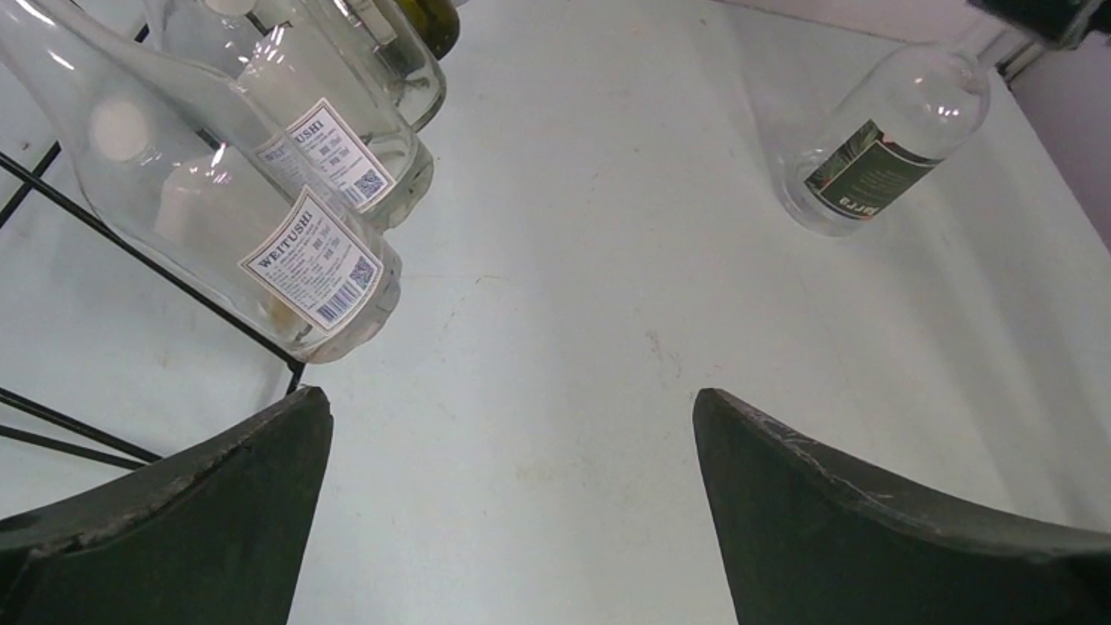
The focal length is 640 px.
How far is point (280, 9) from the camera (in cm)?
35.7
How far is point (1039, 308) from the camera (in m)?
0.625
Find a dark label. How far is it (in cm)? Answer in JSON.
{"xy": [870, 171], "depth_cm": 51.3}
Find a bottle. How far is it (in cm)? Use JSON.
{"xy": [269, 245], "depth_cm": 29.0}
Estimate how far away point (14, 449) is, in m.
0.329
